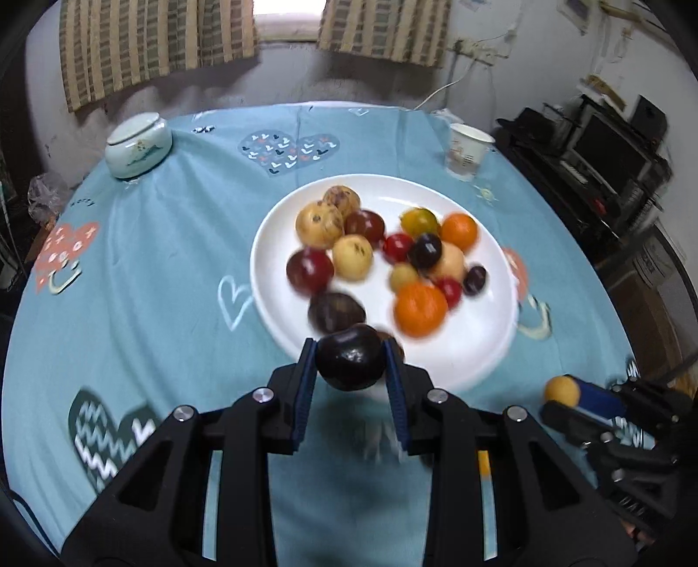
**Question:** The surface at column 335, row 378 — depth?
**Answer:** 10.8 centimetres.

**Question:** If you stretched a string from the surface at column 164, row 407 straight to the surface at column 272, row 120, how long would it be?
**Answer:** About 49.1 centimetres apart.

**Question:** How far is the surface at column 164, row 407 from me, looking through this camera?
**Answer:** Its depth is about 15.6 centimetres.

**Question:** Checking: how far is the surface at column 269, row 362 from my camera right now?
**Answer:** The depth is 19.8 centimetres.

